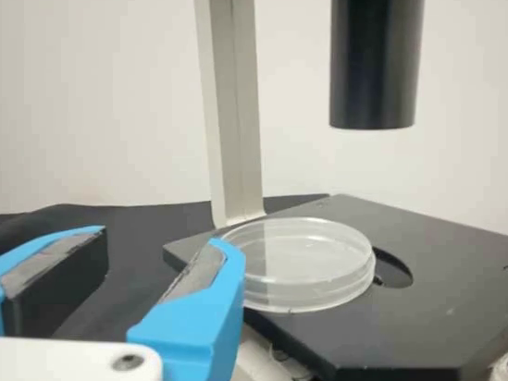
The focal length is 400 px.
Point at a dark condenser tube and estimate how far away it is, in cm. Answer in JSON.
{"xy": [375, 26], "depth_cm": 19.5}
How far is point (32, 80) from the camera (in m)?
0.99
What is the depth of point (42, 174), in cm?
107.2
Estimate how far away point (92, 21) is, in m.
0.95
